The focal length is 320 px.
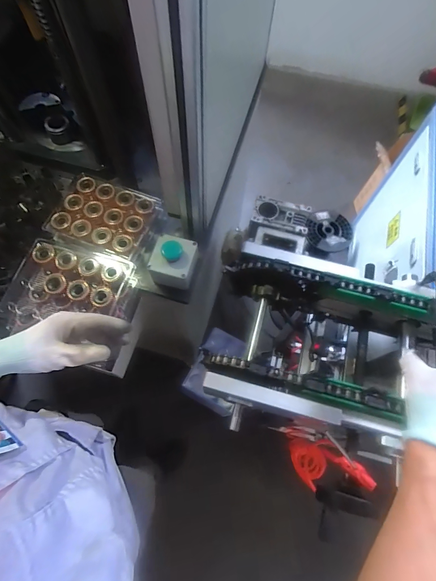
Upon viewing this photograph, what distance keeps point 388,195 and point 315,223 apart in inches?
11.90

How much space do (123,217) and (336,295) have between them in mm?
447

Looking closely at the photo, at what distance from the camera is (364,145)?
6.827 feet

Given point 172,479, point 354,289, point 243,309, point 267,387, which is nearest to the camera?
point 267,387

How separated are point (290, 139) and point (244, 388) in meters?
1.966

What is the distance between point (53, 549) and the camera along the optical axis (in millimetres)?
250

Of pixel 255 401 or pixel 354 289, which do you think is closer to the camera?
pixel 255 401

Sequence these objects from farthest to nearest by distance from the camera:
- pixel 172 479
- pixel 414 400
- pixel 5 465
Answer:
pixel 172 479, pixel 414 400, pixel 5 465

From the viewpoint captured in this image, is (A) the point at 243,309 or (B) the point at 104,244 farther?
(A) the point at 243,309

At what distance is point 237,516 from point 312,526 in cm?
21.9

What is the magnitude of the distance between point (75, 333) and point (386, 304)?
1.750ft

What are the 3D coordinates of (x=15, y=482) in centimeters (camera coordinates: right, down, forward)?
(-18.0, 17.0, 28.5)

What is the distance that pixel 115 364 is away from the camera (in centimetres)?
60.9

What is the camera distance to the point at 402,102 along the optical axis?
7.452 feet

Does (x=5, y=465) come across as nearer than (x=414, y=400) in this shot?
Yes

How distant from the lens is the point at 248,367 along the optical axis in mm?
529

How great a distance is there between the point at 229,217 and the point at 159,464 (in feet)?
2.917

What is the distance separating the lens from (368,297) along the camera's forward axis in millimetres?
595

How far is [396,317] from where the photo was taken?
2.122 feet

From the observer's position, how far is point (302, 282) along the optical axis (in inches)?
24.92

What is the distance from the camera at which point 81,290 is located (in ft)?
1.893

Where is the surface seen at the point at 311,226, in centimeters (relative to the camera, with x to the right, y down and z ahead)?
(41.5, -28.6, 143.5)

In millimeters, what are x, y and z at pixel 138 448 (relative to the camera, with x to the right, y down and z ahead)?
(-275, 544, 1112)
